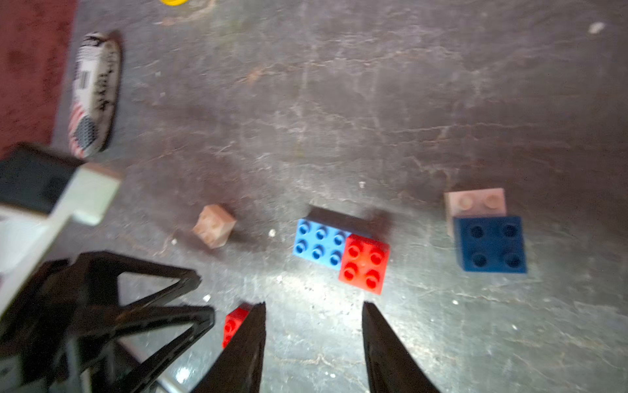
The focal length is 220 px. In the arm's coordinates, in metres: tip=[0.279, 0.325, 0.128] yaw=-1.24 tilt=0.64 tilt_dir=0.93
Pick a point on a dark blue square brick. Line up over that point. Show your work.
Dark blue square brick: at (489, 238)
Where the gripper would land: (350, 272)
Error right in the picture ≈ 0.086 m
Error up in the picture ≈ 0.028 m
Picture right, in the arm's axes = (cos(yaw), sin(yaw)) = (cos(-1.24), sin(-1.24)) = (0.325, -0.946)
Picture up, in the arm's axes = (-sin(yaw), cos(yaw)) = (0.946, 0.325)
Move = error right * picture right + error up * picture up = 0.086 * (0.325, -0.946) + 0.028 * (0.946, 0.325) = (0.054, -0.072) m
New position = tip + move = (0.279, 0.325) + (0.054, -0.072) = (0.333, 0.253) m
Distance to move = sqrt(0.054^2 + (-0.072)^2) = 0.090 m
Lined up already (within 0.02 m)? 0.090 >= 0.02, so no
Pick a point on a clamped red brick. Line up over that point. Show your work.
Clamped red brick: at (365, 257)
Where the gripper would land: (350, 272)
Error right in the picture ≈ 0.011 m
Error up in the picture ≈ 0.010 m
Picture right, in the arm's axes = (cos(yaw), sin(yaw)) = (cos(-1.24), sin(-1.24)) = (0.325, -0.946)
Picture up, in the arm's axes = (-sin(yaw), cos(yaw)) = (0.946, 0.325)
Move = error right * picture right + error up * picture up = 0.011 * (0.325, -0.946) + 0.010 * (0.946, 0.325) = (0.013, -0.007) m
New position = tip + move = (0.279, 0.325) + (0.013, -0.007) = (0.292, 0.318) m
Distance to move = sqrt(0.013^2 + (-0.007)^2) = 0.015 m
Lined up already (within 0.02 m)? 0.015 < 0.02, so yes
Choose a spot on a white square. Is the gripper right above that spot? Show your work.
White square: at (474, 202)
Where the gripper would land: (350, 272)
Error right in the picture ≈ 0.083 m
Error up in the picture ≈ 0.048 m
Picture right, in the arm's axes = (cos(yaw), sin(yaw)) = (cos(-1.24), sin(-1.24)) = (0.325, -0.946)
Picture up, in the arm's axes = (-sin(yaw), cos(yaw)) = (0.946, 0.325)
Move = error right * picture right + error up * picture up = 0.083 * (0.325, -0.946) + 0.048 * (0.946, 0.325) = (0.072, -0.063) m
New position = tip + move = (0.279, 0.325) + (0.072, -0.063) = (0.351, 0.262) m
Distance to move = sqrt(0.072^2 + (-0.063)^2) = 0.096 m
Lined up (within 0.02 m)? 0.096 >= 0.02, so no
